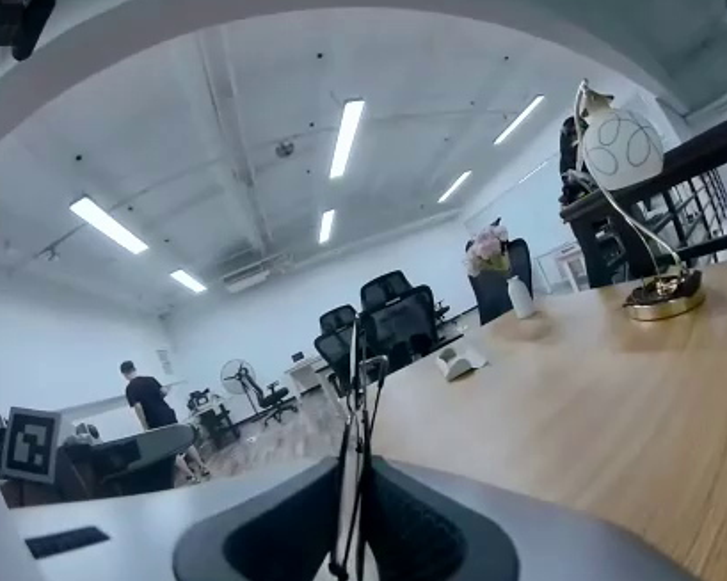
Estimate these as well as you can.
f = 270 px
Q1. Let me know the depth of the spot at pixel (407, 111). Report lengths in feet.
A1. About 12.9 ft from the camera.

Q2. In this photo, does the spot at pixel (198, 249) lie less than 20 ft from the point the shot was taken from?
A2. Yes.

Q3. Can you measure the spot at pixel (384, 89) to the spot at pixel (203, 199) in feet?
A3. They're about 9.8 ft apart.

Q4. What is the distance between the camera and the spot at pixel (183, 198) in feet?
A4. Approximately 11.0 ft.

Q5. I'd like the distance from the camera to the spot at pixel (454, 141). Report lengths in feet.
A5. It's about 17.2 ft away.

Q6. Find the depth of the spot at pixel (384, 89). Report lengths in feet.
A6. Looks like 11.0 ft.

